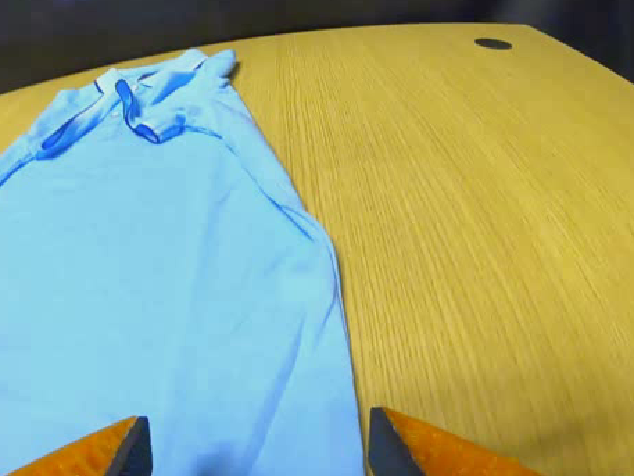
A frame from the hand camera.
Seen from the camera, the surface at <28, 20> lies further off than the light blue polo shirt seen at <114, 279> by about 11.5 inches.
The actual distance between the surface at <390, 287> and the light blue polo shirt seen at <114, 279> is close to 6.6 inches.
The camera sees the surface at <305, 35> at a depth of 25.3 inches.
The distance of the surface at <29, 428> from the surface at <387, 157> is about 12.5 inches.
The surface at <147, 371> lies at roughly 8.1 inches from the camera.
